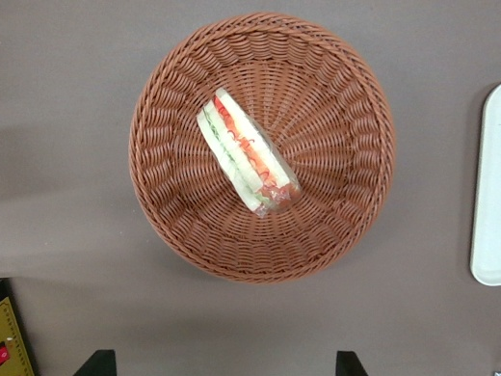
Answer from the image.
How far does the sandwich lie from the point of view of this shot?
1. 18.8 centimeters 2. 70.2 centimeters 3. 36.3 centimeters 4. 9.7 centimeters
3

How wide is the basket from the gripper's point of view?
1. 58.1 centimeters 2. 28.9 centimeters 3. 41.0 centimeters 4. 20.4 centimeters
2

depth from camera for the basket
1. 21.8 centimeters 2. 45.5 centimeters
2

